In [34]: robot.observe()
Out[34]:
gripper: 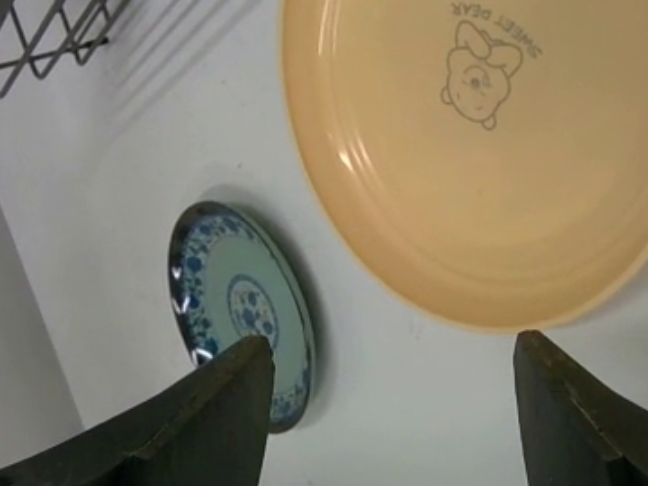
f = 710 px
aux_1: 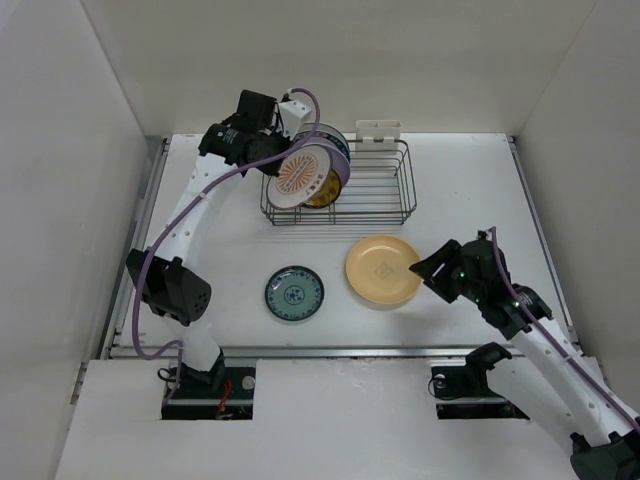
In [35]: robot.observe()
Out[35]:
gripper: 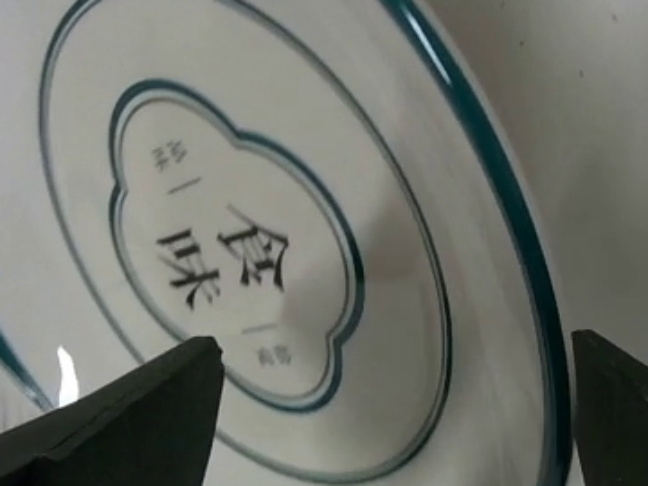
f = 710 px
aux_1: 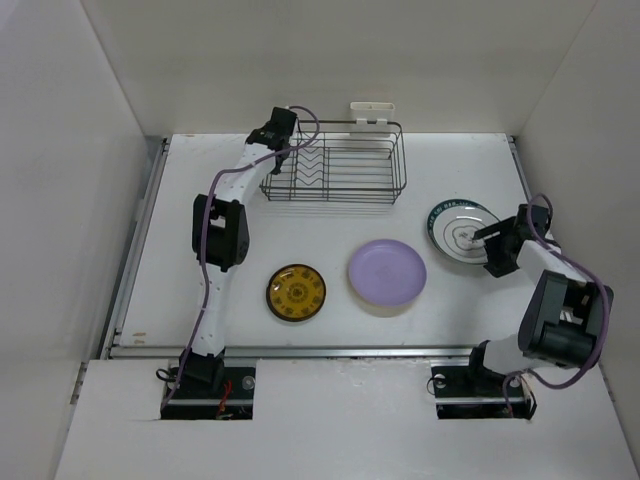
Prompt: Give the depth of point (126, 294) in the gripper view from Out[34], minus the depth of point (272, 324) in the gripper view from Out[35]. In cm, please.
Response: 42.7cm.

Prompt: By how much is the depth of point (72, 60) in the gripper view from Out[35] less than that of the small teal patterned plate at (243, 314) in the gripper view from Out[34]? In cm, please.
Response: 28.7cm.

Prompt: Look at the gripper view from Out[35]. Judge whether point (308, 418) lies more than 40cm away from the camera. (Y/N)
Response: N.

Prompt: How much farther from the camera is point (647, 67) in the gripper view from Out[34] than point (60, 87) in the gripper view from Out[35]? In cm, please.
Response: 3.6cm.

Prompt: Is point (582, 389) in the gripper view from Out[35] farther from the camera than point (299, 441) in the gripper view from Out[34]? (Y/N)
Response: N.

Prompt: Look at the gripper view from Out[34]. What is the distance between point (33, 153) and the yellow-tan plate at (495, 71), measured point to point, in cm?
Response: 52.9cm.

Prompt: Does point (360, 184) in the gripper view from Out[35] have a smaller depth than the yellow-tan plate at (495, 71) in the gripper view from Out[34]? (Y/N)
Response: Y.

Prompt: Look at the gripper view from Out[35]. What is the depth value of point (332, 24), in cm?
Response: 13.8cm.

